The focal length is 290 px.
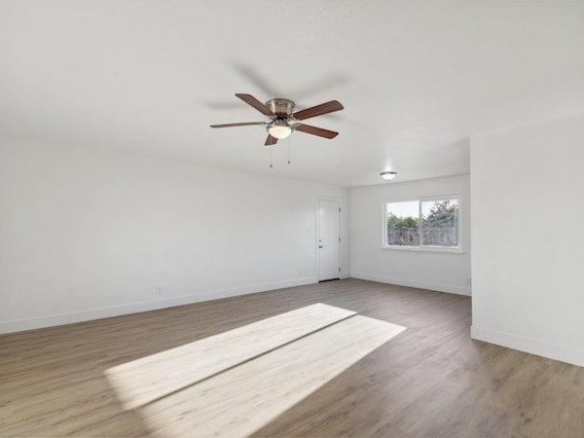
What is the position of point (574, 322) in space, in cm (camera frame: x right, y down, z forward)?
(292, 107, 305)

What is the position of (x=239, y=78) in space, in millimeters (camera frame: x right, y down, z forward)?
(-430, -1137, 2374)

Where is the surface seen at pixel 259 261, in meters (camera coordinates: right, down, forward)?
(-0.72, 0.94, 6.46)

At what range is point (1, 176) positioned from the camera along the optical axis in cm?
387

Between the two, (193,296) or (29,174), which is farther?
(193,296)

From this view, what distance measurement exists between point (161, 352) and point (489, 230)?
13.6 feet

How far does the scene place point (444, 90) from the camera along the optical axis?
258 cm

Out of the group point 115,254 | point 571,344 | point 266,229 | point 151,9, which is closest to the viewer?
point 151,9

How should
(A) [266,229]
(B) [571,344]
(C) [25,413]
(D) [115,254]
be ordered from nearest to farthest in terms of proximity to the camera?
(C) [25,413]
(B) [571,344]
(D) [115,254]
(A) [266,229]

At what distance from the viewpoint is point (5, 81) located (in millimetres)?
2471

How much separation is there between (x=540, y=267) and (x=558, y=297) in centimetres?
33

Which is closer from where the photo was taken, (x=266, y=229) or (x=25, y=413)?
(x=25, y=413)

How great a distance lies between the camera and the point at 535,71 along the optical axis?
2.26 metres

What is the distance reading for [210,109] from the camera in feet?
9.81

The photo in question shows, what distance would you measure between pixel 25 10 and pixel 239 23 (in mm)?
1205

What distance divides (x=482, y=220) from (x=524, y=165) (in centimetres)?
76

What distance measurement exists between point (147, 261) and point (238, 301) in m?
1.76

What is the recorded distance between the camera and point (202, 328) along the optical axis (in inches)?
160

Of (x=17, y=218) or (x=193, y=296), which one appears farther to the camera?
(x=193, y=296)

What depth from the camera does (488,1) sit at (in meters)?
1.59

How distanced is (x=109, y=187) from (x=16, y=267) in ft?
5.18

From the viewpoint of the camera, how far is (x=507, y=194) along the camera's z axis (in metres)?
3.50

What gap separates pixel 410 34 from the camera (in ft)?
6.03
